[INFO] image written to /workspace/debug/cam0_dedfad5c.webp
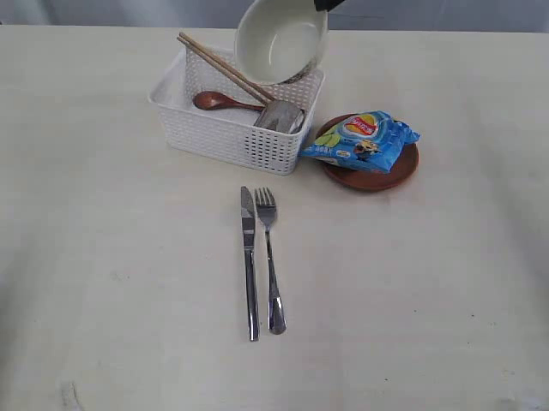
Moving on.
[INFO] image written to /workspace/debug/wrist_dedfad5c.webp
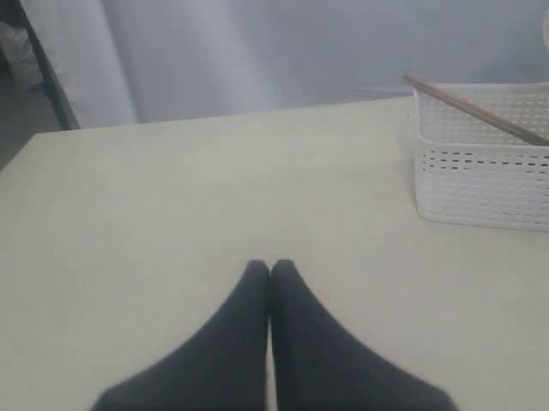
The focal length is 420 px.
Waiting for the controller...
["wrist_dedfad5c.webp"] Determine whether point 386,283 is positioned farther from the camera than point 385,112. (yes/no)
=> no
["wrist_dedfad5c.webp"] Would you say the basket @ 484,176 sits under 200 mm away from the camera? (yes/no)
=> no
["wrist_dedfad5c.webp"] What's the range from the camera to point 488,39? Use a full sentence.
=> The distance from the camera to point 488,39 is 793 mm.
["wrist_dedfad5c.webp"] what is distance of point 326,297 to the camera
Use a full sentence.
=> From where the picture was taken, point 326,297 is about 370 mm away.
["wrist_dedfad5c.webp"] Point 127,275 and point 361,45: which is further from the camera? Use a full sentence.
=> Between point 127,275 and point 361,45, the more distant from the lens is point 361,45.
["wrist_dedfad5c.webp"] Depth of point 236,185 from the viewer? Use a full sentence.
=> The estimated depth of point 236,185 from the camera is 533 mm.
